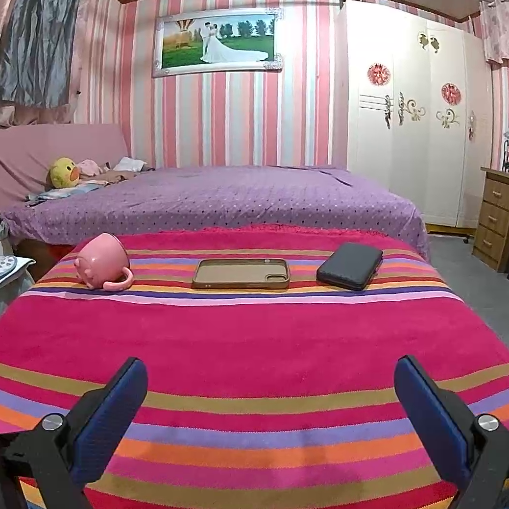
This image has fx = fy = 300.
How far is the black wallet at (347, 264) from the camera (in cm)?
50.4
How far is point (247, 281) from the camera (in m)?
0.457
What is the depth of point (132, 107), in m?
2.626
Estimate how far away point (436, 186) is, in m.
2.408
